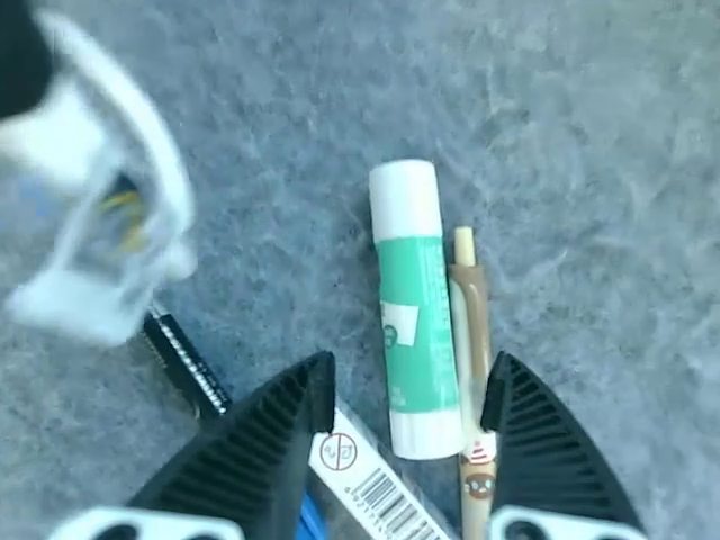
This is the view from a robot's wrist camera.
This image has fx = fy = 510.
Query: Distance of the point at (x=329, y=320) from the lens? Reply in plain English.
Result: 0.157 m, roughly.
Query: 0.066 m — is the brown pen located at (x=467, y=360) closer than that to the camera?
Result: Nope.
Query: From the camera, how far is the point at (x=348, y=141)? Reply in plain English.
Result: Around 0.164 m.
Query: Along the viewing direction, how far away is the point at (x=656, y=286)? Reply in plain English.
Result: Roughly 0.158 m from the viewpoint.
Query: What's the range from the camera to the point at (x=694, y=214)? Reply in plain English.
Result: Approximately 0.160 m.
